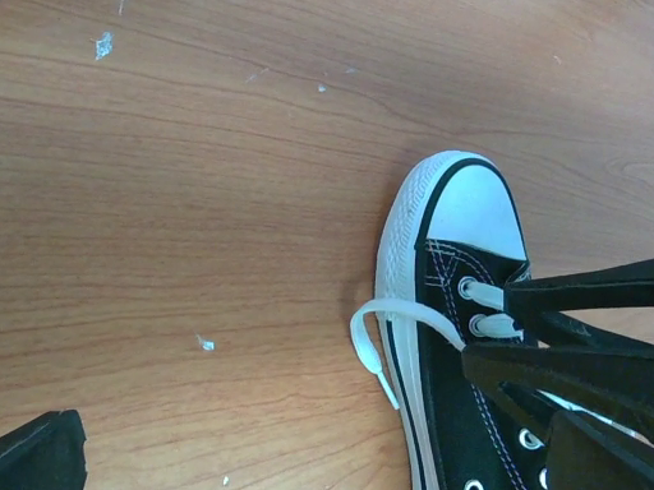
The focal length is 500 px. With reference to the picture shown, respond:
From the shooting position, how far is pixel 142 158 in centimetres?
19.0

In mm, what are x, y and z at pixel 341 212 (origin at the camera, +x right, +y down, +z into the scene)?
(7, -15, 237)

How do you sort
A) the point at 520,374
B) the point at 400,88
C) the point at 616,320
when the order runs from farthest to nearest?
1. the point at 616,320
2. the point at 400,88
3. the point at 520,374

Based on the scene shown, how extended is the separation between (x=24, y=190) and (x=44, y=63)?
0.049m

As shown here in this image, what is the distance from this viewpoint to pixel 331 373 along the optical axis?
0.214 metres

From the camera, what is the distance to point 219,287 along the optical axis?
0.639ft

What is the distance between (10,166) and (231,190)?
0.080m

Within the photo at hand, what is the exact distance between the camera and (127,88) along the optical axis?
0.194 m

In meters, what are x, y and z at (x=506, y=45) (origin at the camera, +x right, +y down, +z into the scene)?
(0.124, -0.138, 0.352)

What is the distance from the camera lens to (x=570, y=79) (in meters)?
0.391

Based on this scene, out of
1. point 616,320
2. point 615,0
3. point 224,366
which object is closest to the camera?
point 224,366

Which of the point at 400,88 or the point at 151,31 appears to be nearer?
the point at 151,31

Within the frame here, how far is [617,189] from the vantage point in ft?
1.288

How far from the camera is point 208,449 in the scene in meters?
0.178

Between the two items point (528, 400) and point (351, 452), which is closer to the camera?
point (528, 400)

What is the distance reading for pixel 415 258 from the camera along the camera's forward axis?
0.220m

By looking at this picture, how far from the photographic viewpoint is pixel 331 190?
0.779ft

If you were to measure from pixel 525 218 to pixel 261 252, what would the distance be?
188mm

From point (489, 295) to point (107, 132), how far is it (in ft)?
0.547

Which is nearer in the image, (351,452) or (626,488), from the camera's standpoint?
(626,488)

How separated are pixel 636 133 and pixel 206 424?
0.432 meters

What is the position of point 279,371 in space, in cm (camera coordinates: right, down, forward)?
(-1.9, 5.2, 20.1)

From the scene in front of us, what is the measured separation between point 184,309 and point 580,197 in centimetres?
29.8
